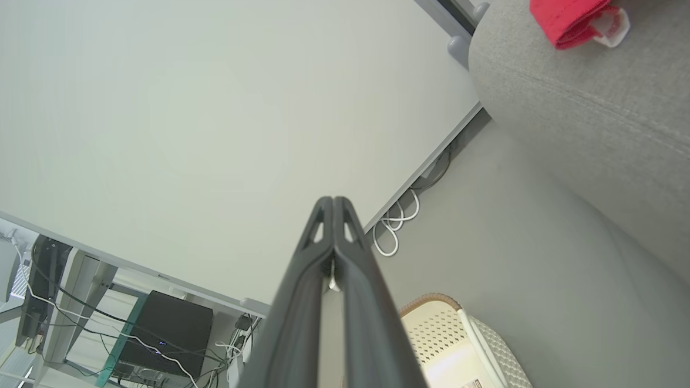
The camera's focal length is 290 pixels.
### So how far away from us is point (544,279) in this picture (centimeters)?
48.6 centimeters.

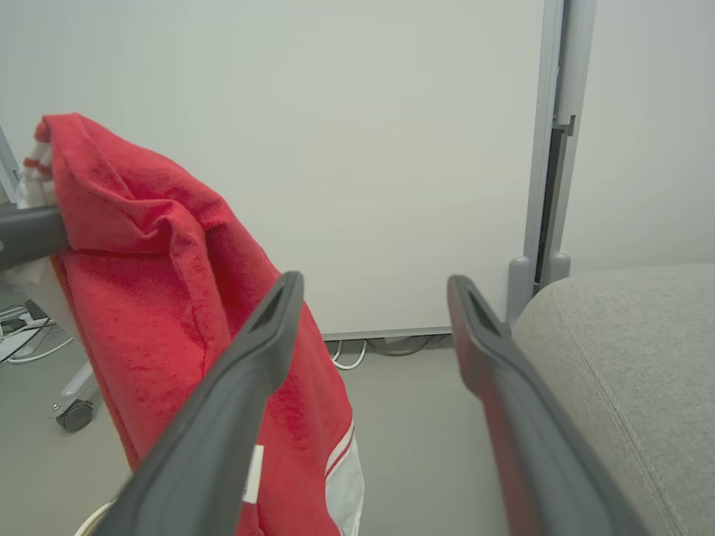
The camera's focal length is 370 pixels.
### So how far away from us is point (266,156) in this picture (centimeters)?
65.0 centimeters.

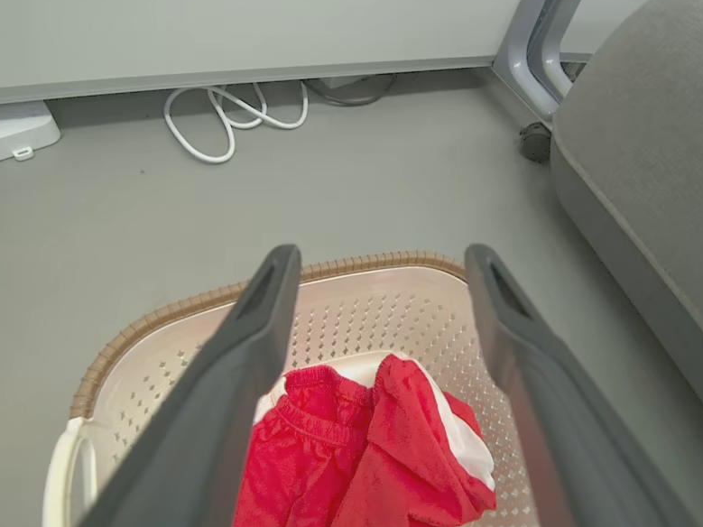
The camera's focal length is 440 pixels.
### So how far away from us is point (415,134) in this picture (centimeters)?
66.8 centimeters.

